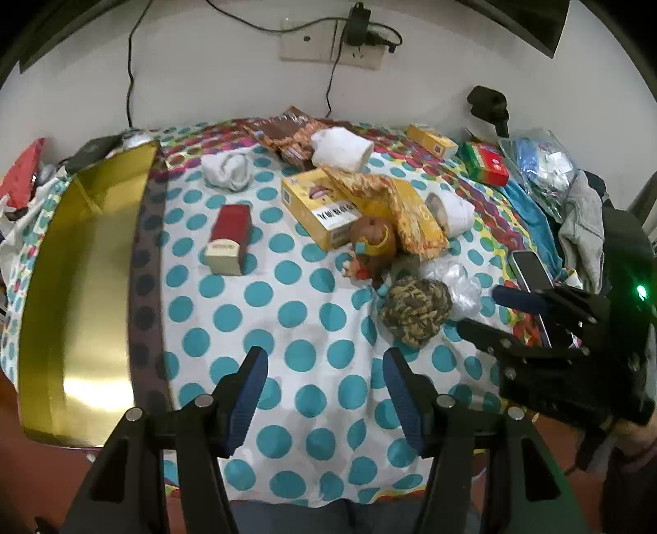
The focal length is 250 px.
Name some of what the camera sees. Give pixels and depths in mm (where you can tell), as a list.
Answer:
- yellow box [315,206]: 224 mm
- red box [227,238]: 195 mm
- gold tray [81,288]
- woven rope ball [414,308]

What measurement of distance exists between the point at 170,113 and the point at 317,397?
521mm

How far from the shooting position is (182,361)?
0.550ft

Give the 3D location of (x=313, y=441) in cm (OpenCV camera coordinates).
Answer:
(-0.7, 10.9, 15.0)

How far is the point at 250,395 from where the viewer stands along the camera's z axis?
0.292 feet

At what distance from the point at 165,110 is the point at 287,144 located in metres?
0.304

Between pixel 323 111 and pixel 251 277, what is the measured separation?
1.190 ft

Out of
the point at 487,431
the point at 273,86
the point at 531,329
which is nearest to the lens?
the point at 487,431

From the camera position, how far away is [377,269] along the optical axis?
0.202 metres

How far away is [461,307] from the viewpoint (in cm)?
17.6

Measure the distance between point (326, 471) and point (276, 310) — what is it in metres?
0.130

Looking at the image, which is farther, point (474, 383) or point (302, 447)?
point (474, 383)

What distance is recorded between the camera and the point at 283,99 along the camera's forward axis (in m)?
0.357

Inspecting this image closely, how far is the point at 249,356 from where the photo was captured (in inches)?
4.13

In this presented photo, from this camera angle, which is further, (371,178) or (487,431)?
(371,178)

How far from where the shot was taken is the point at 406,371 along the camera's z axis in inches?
3.69

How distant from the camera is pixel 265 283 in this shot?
0.211m

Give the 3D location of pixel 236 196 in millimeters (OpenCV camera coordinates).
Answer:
(-99, -99, 262)
